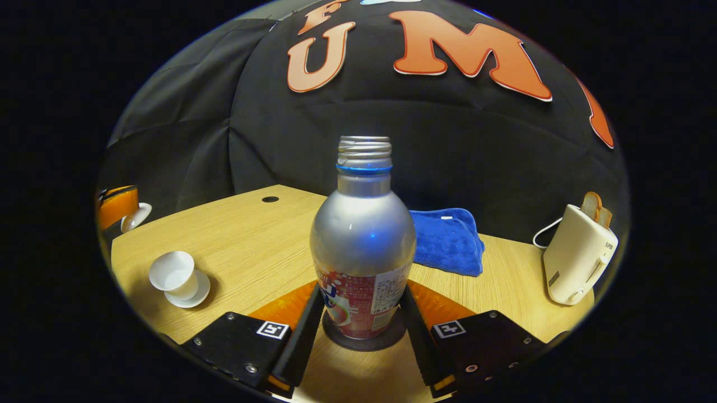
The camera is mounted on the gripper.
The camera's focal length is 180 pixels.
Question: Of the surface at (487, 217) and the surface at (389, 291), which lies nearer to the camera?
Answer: The surface at (389, 291)

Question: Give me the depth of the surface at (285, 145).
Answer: 618 mm

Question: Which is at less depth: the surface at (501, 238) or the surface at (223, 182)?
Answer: The surface at (501, 238)

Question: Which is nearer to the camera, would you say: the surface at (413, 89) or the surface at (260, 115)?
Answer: The surface at (413, 89)

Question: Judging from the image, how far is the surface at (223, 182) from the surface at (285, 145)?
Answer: 545 mm

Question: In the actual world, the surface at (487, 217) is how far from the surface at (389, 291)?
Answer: 418 mm

